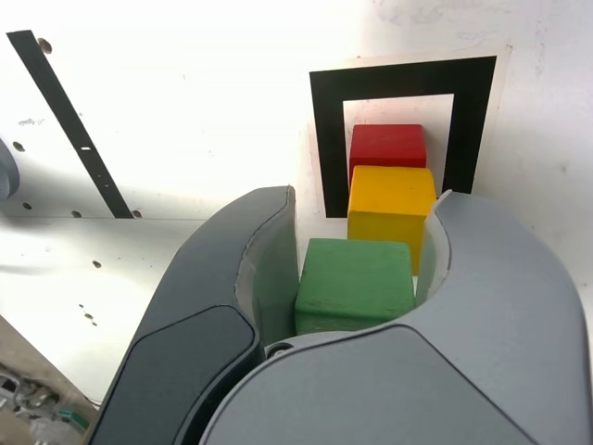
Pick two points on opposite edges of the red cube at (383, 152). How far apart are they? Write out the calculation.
Actual size ≈ 3.9 cm
Endpoints: (350, 152), (425, 152)
Apparent size = 425 - 350 = 75 px
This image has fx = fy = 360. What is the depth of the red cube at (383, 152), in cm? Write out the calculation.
Distance from the camera = focal length · actual size / apparent size = 360 · 3.9 / 75 = 18.7 cm
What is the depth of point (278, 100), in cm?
22.1
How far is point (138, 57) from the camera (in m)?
0.220
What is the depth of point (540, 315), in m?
0.062
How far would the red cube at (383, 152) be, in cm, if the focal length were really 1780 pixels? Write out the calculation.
Distance from the camera = focal length · actual size / apparent size = 1780 · 3.9 / 75 = 92.6 cm
